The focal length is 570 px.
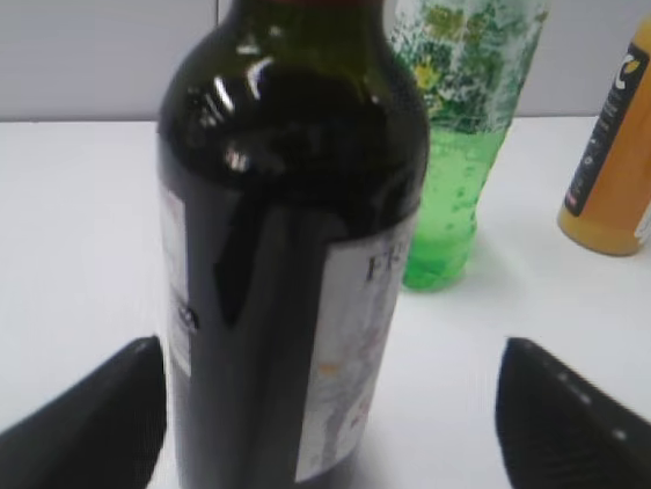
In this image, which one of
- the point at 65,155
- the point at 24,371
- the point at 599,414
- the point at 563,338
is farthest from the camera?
the point at 65,155

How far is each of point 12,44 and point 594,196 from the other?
0.388 meters

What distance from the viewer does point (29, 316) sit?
24.9 cm

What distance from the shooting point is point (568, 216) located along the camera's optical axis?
362 millimetres

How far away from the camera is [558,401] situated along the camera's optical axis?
0.308ft

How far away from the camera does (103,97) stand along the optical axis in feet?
1.358

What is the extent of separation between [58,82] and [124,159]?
8.7 centimetres

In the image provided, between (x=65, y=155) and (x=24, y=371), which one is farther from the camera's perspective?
(x=65, y=155)

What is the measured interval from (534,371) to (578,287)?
0.237 metres

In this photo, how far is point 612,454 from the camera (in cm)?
7.9

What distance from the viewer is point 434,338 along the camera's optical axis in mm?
266

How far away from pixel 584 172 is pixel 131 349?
32.0cm

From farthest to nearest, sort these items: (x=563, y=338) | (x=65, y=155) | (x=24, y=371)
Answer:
1. (x=65, y=155)
2. (x=563, y=338)
3. (x=24, y=371)

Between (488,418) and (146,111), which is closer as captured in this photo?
(488,418)

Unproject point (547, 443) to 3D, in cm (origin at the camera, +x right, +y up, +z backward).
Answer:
(3.8, -3.4, -9.9)

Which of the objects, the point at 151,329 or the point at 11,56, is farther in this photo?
the point at 11,56

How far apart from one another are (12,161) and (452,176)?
26.8 centimetres

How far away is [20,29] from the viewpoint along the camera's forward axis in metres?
0.376

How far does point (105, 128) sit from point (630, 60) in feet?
1.110

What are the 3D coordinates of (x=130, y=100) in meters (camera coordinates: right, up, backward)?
(-0.145, 0.107, -0.420)

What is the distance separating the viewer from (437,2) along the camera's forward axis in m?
0.215

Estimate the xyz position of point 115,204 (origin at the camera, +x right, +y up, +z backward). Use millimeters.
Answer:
(-121, 23, -327)

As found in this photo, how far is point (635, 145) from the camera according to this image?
1.065 ft
